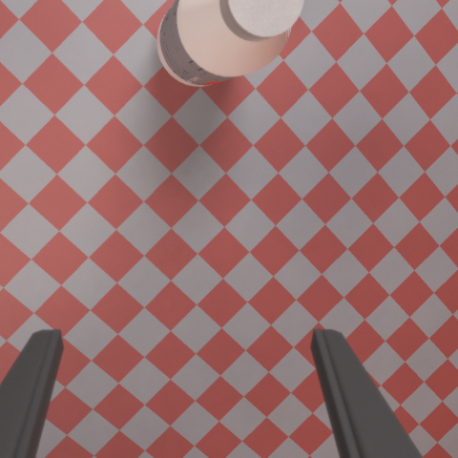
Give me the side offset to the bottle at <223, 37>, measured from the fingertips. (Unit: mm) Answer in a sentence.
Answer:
Seen from the wrist camera, the bottle at <223, 37> is offset from the fingertips by 15 millimeters right.
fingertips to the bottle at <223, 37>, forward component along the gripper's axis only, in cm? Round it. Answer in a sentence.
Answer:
The bottle at <223, 37> lies ahead of the gripper tips, along the gripper axis, by 13 centimeters.
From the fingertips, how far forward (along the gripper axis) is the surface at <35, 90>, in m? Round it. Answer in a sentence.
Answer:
The remaining forward travel before the fingers are even with the surface at <35, 90> is 0.20 meters.
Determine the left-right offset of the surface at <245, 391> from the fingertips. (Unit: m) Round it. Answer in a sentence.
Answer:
The TCP must translate sideways to align with the surface at <245, 391>, by 0.04 meters right.
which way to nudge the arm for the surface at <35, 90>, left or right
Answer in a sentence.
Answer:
Compared with the jaws, the surface at <35, 90> is off to the left.
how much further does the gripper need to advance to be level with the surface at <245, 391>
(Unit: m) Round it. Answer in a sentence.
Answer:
To be level with the surface at <245, 391>, the gripper must still advance 0.15 meters.
